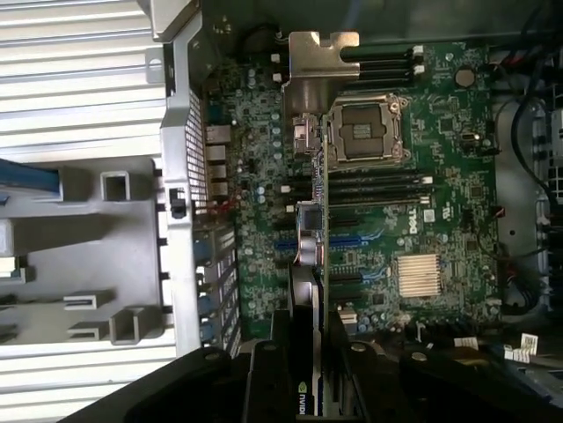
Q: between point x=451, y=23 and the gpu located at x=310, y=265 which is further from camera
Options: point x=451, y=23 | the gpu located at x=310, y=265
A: point x=451, y=23
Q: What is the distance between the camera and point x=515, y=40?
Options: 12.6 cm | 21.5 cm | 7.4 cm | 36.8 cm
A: 36.8 cm
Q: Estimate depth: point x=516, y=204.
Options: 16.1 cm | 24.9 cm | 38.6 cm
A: 38.6 cm
